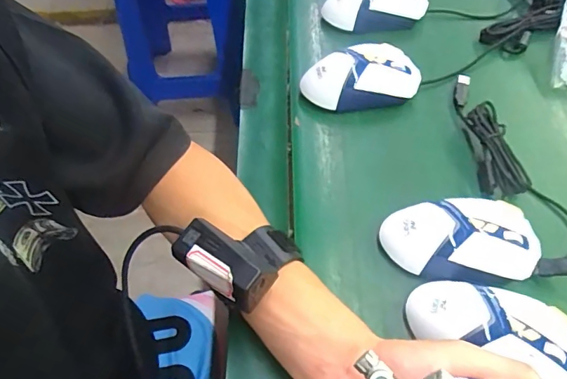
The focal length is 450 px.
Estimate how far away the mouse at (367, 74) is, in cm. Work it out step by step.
Edges: (299, 89), (419, 69)
Physical size ≈ 12.9 cm
Size in pixels = sqrt((419 - 299)^2 + (89 - 69)^2) = 122 px
Distance = focal length * physical size / size in pixels = 450 * 12.9 / 122 = 47.6 cm
